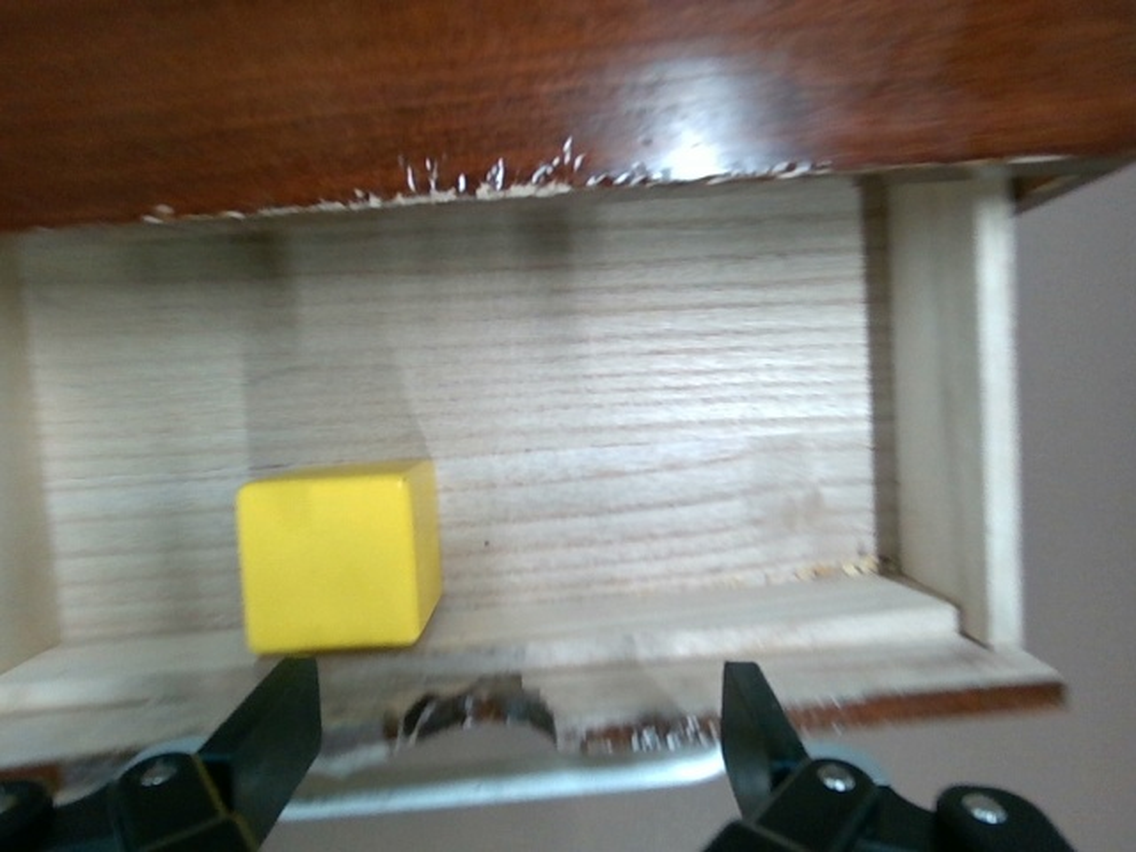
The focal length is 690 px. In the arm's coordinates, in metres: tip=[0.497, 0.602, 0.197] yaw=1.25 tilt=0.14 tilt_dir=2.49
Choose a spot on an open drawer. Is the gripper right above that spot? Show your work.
Open drawer: at (586, 446)
Going straight down, the gripper lands at: (529, 613)
Gap right in the picture ≈ 0.021 m
Gap up in the picture ≈ 0.054 m
Picture right, in the arm's axes = (cos(yaw), sin(yaw)) = (cos(1.25), sin(1.25)) = (0.315, 0.949)
Picture up, in the arm's axes = (-sin(yaw), cos(yaw)) = (-0.949, 0.315)
Move = gap right × picture right + gap up × picture up = 0.021 × (0.315, 0.949) + 0.054 × (-0.949, 0.315) = (-0.045, 0.037) m
New position = tip + move = (0.497, 0.602) + (-0.045, 0.037) = (0.452, 0.639) m
Length of the move = √((-0.045)² + 0.037²) = 0.058 m
Lined up (within 0.02 m)? 0.058 ≥ 0.02, so no
